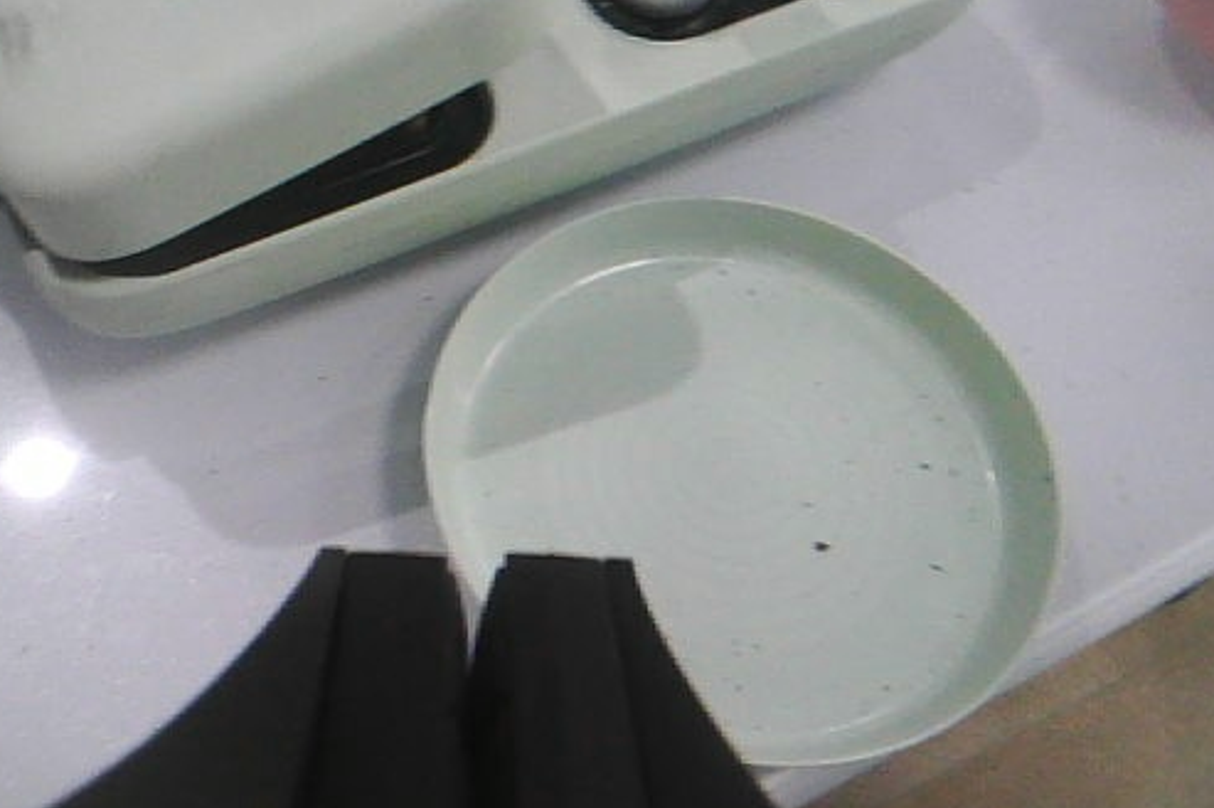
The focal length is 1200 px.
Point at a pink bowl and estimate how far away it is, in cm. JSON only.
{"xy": [1210, 8], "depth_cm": 41.1}
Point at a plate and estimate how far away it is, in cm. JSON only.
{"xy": [725, 395], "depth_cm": 38.3}
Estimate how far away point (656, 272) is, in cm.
40.5
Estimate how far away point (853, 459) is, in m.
0.372
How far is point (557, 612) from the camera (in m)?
0.104
